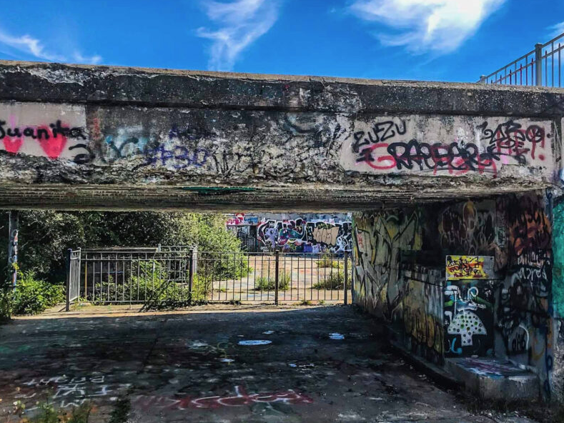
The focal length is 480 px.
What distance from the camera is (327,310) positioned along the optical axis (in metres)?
12.3

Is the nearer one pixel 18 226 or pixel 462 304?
pixel 462 304

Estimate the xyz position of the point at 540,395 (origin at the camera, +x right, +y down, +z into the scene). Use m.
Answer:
(2.95, 2.10, 5.48)

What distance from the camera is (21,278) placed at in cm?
1352

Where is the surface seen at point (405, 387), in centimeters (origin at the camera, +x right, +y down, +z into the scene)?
(162, 230, 633)

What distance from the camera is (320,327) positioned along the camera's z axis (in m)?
10.2

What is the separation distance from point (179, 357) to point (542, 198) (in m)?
5.73

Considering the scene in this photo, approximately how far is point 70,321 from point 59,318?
0.60 m

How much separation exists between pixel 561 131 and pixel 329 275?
14.8 m

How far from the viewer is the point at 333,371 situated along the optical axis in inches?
278

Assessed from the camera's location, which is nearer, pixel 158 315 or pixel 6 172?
pixel 6 172

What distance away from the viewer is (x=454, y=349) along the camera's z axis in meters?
6.53

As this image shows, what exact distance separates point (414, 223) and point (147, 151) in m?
6.05

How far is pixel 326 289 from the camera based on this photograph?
1660cm

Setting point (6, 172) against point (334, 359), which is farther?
point (334, 359)

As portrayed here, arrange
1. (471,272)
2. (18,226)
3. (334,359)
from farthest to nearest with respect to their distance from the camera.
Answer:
1. (18,226)
2. (334,359)
3. (471,272)

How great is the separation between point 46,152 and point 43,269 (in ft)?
34.8

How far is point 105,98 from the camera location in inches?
187

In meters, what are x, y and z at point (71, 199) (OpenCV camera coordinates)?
(-3.53, -0.20, 8.21)

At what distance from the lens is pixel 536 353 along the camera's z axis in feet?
18.5

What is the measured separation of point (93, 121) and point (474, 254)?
550 centimetres

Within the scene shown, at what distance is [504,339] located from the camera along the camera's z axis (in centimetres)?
633

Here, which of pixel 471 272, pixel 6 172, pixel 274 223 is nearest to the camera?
pixel 6 172
